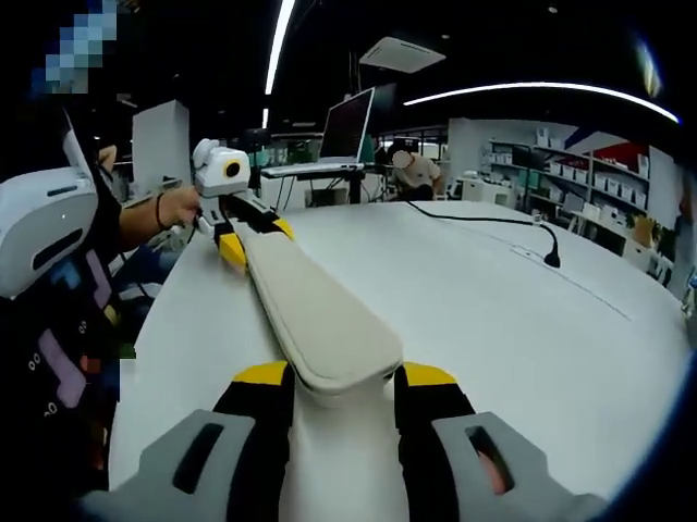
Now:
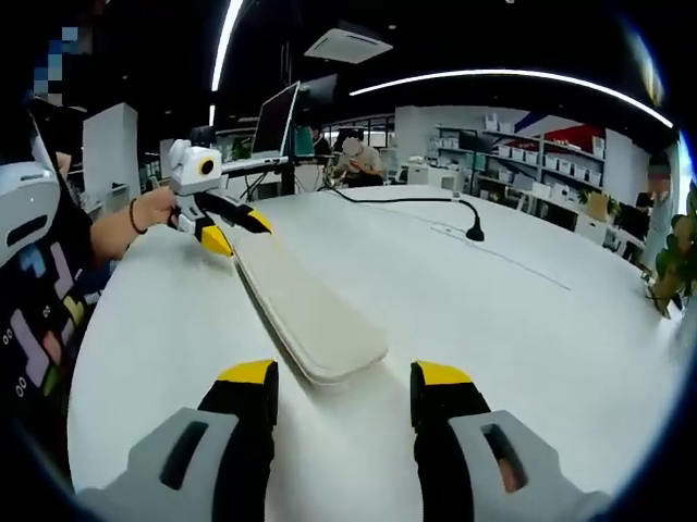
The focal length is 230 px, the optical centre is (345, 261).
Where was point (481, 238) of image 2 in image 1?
[558, 264]
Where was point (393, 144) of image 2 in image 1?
[446, 156]
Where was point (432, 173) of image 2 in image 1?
[487, 189]
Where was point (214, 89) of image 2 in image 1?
[267, 92]
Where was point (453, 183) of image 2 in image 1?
[506, 200]
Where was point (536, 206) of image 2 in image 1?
[585, 227]
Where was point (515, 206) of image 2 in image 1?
[566, 227]
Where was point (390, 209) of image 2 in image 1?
[467, 227]
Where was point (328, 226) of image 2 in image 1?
[416, 241]
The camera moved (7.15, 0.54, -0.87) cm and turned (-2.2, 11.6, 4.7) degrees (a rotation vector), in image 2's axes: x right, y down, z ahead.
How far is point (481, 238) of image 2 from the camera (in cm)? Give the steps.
In image 1: (558, 264)
Lens distortion: too large to triangulate
Estimated depth: about 35.9 cm
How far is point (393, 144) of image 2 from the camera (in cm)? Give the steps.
In image 1: (446, 156)
Lens distortion: too large to triangulate
Estimated depth: about 537.7 cm
